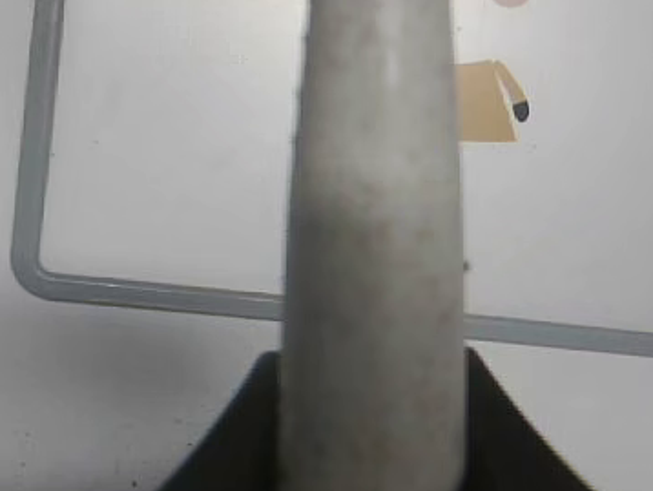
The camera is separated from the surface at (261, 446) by 97 mm.
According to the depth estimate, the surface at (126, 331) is 276 mm from the camera.
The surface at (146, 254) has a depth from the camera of 269 mm.
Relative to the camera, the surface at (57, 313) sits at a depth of 273 mm.
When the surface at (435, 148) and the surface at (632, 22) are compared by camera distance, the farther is the surface at (632, 22).
